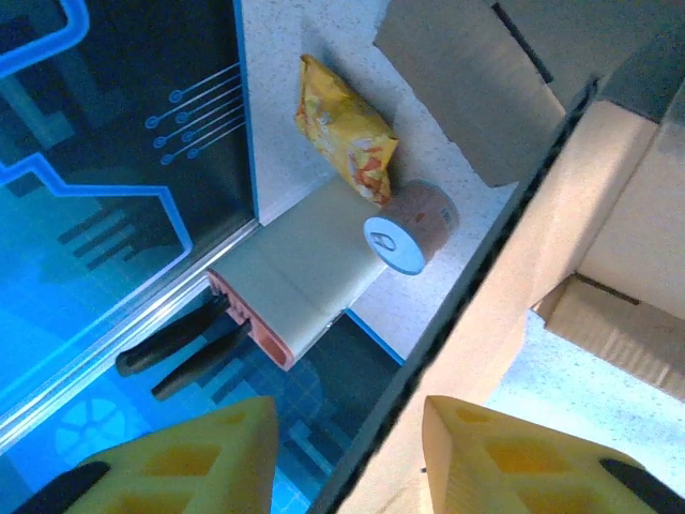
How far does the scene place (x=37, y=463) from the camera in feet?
2.331

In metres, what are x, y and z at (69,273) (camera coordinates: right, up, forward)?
(-0.390, -0.017, 0.588)

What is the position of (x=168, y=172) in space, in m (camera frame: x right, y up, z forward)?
(-0.251, 0.126, 0.597)

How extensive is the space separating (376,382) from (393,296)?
27.5 cm

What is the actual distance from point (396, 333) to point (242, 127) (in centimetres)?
42.8

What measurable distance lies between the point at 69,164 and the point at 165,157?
0.129 m

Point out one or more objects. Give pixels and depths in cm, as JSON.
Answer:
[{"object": "small can", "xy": [412, 230], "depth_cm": 38.8}]

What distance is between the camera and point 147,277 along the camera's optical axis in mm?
755

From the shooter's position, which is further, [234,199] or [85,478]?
[234,199]

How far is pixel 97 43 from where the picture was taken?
39.1 centimetres

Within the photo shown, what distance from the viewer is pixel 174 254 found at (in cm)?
77.2

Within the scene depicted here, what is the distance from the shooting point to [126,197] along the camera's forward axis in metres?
0.569

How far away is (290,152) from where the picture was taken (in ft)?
1.905

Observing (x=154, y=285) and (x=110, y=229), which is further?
(x=154, y=285)

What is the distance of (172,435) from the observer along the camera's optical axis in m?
0.073

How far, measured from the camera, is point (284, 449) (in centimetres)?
77.2

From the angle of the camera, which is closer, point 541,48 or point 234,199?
point 541,48
